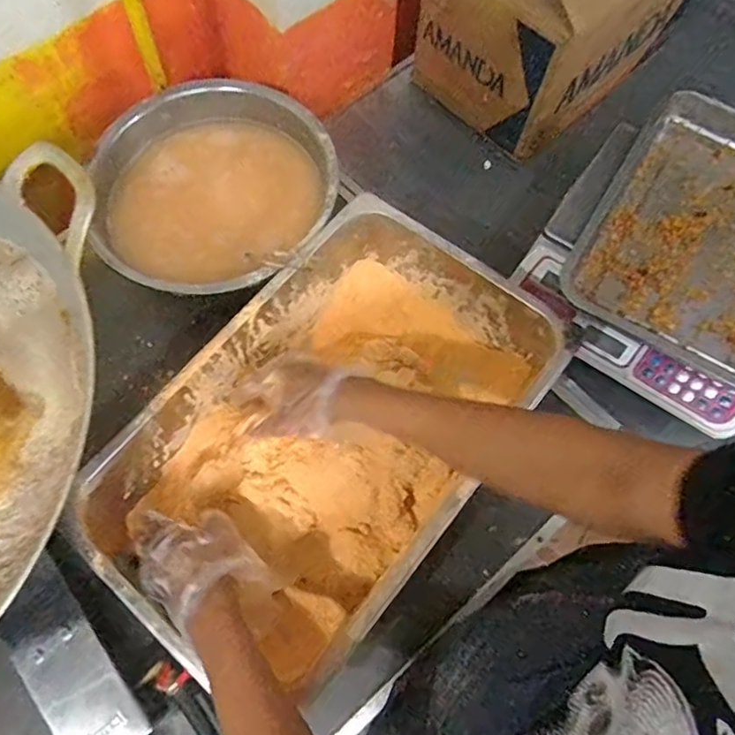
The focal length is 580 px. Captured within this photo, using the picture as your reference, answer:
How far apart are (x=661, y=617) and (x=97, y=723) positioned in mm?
550

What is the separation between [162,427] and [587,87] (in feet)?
2.42

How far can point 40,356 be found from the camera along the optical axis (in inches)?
20.85

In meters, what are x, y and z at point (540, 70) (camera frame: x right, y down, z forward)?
(0.235, -0.407, 0.807)

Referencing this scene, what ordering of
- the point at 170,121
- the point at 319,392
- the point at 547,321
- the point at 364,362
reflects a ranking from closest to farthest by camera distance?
the point at 319,392, the point at 547,321, the point at 364,362, the point at 170,121

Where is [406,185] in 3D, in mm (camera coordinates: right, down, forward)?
(67, -317, 1013)

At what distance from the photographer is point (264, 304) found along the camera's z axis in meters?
0.69

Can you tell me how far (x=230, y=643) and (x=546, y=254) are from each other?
0.59m

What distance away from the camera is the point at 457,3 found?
807 mm

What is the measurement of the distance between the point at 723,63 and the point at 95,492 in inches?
49.71

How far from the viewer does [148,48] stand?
776 millimetres

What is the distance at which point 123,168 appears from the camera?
83.3cm

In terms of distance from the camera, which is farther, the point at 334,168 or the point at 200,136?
the point at 200,136

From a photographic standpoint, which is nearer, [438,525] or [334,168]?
[438,525]

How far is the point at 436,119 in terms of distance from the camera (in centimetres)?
95.0

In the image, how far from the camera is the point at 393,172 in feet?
3.30

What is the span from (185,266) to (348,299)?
232mm

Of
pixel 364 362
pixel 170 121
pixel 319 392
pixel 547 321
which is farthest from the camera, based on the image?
pixel 170 121

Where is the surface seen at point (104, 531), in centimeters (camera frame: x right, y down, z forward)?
(-28.3, 17.6, 61.1)

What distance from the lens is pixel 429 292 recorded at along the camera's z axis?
31.23 inches

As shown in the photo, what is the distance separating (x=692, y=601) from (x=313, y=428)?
0.35 meters

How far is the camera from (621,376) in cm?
76.3
